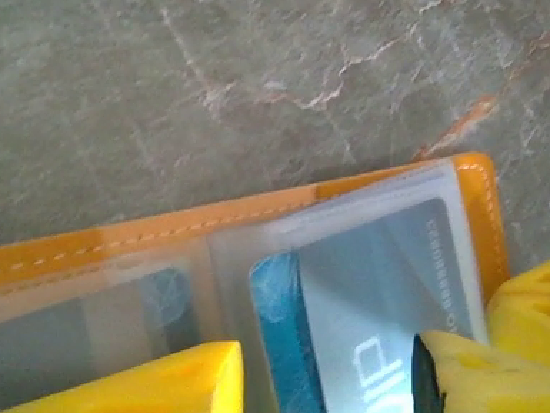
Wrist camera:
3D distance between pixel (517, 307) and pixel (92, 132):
0.098 m
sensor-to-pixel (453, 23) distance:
0.149 m
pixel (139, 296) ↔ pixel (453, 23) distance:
0.110 m
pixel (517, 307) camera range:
0.126 m
